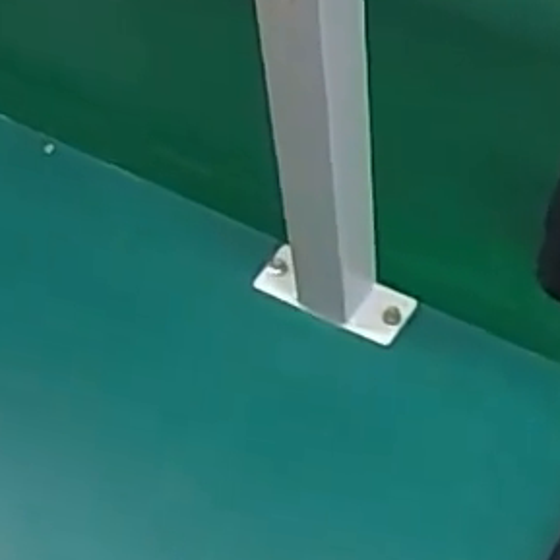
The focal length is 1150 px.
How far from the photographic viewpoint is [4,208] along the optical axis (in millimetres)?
821

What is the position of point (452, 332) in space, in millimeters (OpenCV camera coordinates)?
(106, 32, 704)

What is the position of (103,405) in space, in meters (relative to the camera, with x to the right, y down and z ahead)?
(-0.113, 0.081, 0.732)

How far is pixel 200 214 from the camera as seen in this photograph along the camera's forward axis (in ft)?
2.570

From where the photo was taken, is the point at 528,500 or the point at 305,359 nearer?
the point at 528,500

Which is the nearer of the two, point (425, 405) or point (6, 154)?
point (425, 405)

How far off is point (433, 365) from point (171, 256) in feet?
0.625

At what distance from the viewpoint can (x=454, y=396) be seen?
0.683 metres

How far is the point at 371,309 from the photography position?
2.357 feet

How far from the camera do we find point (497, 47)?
830 mm

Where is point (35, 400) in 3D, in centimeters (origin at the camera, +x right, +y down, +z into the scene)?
(-15.8, 7.8, 74.0)

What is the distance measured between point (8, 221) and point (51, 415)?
154mm

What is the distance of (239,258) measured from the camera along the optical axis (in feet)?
2.465

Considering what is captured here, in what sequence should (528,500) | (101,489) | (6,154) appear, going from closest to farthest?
(528,500) → (101,489) → (6,154)

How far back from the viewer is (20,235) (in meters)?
0.801

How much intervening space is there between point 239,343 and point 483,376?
0.158 meters

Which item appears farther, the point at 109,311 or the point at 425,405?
the point at 109,311

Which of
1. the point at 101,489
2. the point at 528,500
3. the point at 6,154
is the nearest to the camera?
the point at 528,500

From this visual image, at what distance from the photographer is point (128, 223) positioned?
2.583ft

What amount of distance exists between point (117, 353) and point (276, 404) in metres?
0.112

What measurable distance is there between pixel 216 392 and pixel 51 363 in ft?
0.368

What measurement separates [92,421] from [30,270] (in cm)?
12.3

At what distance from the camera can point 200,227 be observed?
0.773m
